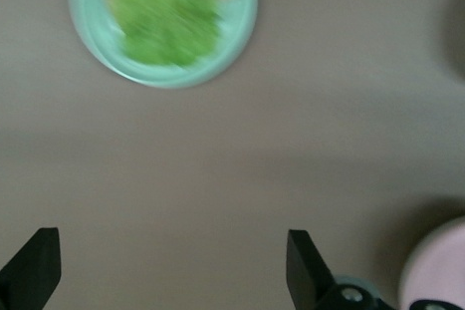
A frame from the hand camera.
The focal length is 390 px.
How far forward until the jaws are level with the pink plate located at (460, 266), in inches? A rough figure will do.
10

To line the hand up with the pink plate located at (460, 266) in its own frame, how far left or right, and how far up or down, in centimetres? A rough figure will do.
right 31, then down 15

